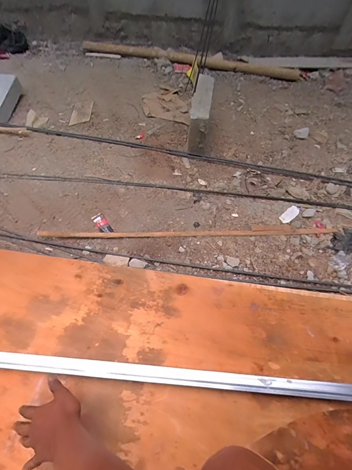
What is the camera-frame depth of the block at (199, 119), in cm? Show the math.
Opposite edges: (204, 73), (194, 153)
Physical size across the line of sight: about 35.9 cm
Size in the image = sqrt((204 - 194)^2 + (153 - 73)^2) = 81 px
Focal length: about 250 px
Distance from the camera = focal length * physical size / size in the image = 250 * 35.9 / 81 = 110.8 cm
